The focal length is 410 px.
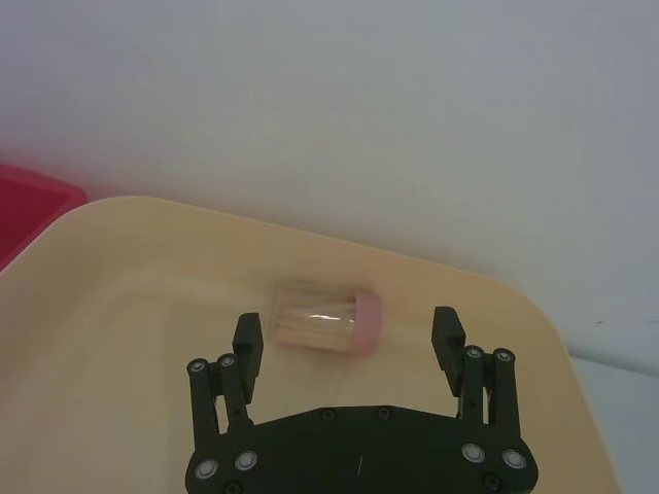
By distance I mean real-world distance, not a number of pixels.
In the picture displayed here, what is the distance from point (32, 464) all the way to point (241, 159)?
22.0cm

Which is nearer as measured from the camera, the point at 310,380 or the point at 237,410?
the point at 237,410

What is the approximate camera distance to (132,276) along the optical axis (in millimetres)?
312

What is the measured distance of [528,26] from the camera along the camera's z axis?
0.21m

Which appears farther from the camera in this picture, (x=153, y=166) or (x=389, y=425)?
(x=153, y=166)

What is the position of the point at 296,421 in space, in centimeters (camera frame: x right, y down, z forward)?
(-1.0, 4.9, 11.4)

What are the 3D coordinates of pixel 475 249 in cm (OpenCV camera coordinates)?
(10.9, 0.2, 30.6)

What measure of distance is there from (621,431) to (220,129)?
372 millimetres

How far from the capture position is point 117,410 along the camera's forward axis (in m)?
0.25

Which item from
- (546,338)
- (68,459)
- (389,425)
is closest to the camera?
(389,425)

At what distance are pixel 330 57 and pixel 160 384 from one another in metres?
0.23

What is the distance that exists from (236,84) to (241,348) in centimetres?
17.4

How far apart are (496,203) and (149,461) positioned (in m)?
0.27

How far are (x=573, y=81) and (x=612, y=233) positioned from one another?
0.12 m

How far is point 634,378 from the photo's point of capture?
0.35 meters

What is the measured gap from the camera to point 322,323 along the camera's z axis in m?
0.31

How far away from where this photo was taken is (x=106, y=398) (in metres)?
0.25

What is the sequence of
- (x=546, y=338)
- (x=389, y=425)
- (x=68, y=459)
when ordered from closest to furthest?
(x=389, y=425)
(x=68, y=459)
(x=546, y=338)

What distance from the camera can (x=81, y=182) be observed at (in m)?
0.33

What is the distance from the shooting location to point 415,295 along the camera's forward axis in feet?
0.98

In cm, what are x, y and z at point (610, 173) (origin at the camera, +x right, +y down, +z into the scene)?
(17.7, -4.7, 25.4)

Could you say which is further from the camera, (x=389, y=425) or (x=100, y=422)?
(x=100, y=422)

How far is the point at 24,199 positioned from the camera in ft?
0.95
